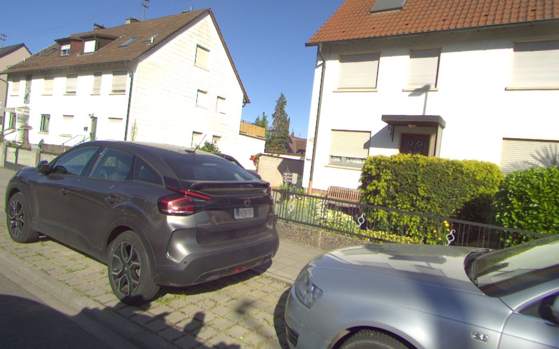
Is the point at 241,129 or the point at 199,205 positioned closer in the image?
the point at 199,205

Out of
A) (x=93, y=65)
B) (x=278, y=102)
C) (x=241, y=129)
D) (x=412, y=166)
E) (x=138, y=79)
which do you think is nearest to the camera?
(x=412, y=166)

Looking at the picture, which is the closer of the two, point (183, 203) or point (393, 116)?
point (183, 203)

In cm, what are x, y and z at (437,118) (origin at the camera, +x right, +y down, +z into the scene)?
(453, -154, 965)

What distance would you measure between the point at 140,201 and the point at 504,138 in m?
10.1

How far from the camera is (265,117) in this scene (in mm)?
52468

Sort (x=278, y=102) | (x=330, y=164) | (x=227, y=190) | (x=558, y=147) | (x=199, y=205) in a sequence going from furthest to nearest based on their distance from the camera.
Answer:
(x=278, y=102), (x=330, y=164), (x=558, y=147), (x=227, y=190), (x=199, y=205)

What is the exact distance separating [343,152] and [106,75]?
16.3 m

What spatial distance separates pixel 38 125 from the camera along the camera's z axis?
1042 inches

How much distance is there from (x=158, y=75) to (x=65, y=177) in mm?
18031

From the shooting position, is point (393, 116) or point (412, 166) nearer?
point (412, 166)

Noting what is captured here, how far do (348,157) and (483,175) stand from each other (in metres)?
6.21

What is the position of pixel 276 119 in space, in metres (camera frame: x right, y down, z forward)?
(-0.38, -7.26, 47.97)

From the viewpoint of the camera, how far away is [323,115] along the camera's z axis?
42.6 feet

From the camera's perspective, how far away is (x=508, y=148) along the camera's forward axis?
31.6 feet

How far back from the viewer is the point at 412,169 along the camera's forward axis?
6.44 metres

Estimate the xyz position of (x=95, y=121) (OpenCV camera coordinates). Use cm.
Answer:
(-1146, -320, 2236)

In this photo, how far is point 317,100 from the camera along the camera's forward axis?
43.4 feet

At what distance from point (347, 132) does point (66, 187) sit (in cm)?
985

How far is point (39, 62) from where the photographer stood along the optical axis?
28.1 metres

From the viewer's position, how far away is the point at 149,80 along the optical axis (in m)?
20.4

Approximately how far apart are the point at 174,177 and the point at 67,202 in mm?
1639

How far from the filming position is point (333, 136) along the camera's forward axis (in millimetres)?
12811
